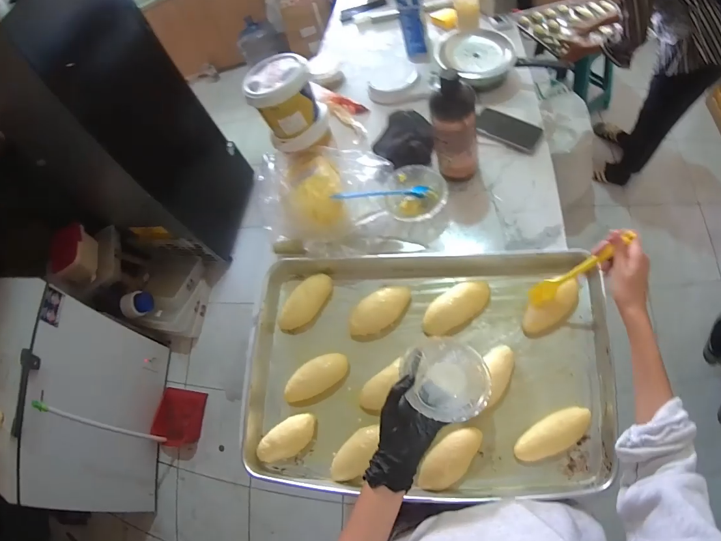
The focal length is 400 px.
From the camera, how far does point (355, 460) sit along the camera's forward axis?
590 mm

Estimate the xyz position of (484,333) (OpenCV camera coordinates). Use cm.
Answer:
(20.0, 10.4, 62.7)

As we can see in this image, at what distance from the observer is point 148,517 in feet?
4.527

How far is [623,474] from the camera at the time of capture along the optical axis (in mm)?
368

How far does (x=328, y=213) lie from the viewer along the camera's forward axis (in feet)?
2.471

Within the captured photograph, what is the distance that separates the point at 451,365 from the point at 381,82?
68.5 centimetres

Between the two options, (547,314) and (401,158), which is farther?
(401,158)

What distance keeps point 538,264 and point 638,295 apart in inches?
8.32

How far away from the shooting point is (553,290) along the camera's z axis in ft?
1.834

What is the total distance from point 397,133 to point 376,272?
1.035 feet

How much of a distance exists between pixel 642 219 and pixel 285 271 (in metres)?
1.423

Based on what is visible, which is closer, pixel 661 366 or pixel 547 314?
pixel 661 366

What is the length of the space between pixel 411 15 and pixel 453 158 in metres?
0.432

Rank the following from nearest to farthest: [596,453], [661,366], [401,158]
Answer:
1. [661,366]
2. [596,453]
3. [401,158]

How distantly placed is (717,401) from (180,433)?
84.80 inches

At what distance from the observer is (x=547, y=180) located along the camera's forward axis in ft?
2.337

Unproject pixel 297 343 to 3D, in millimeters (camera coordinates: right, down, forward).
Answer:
(-119, 135, 734)

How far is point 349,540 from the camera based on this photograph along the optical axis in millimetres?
409

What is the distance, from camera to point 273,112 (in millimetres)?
694

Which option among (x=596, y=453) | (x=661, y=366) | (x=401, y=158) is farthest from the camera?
(x=401, y=158)

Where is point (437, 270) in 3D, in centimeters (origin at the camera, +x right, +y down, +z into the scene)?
(12.9, 0.0, 66.2)

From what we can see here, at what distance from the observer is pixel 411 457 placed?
445 millimetres

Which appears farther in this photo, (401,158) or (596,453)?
(401,158)
